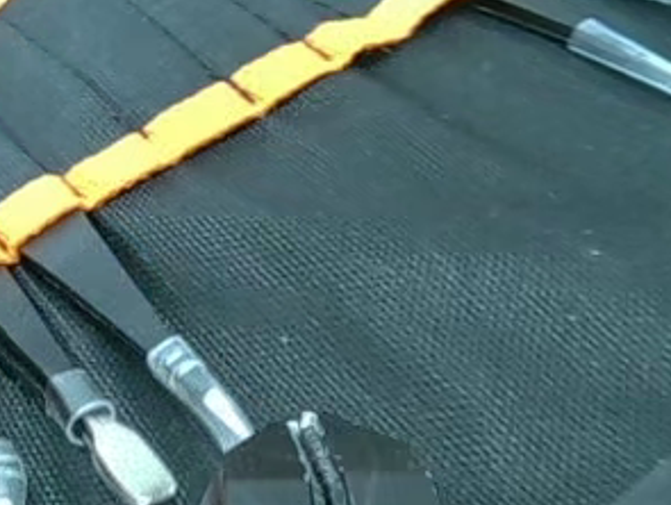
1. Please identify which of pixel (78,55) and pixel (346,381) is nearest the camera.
Pixel (346,381)
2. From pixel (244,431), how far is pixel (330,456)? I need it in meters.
0.028 m
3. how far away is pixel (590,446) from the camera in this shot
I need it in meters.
0.110 m
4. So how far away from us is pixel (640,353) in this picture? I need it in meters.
0.119 m
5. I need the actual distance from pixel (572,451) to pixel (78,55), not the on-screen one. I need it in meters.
0.111 m
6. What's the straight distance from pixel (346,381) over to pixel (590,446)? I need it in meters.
0.031 m
